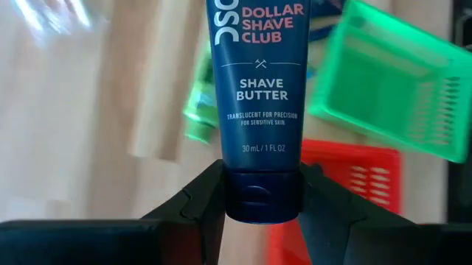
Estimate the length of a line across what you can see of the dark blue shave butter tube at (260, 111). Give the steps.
Physical size ≈ 3.1 cm
Endpoints: (218, 111), (303, 111)
Size in the image = 303 − 218 = 85 px
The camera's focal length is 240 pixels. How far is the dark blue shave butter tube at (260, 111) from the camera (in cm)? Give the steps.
Depth = focal length × physical size / size in the image = 240 × 3.1 / 85 = 8.8 cm
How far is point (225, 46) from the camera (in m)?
0.084
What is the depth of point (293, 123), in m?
0.085
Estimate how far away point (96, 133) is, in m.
0.215
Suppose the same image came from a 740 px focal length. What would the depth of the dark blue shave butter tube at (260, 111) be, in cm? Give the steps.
Depth = focal length × physical size / size in the image = 740 × 3.1 / 85 = 27.0 cm
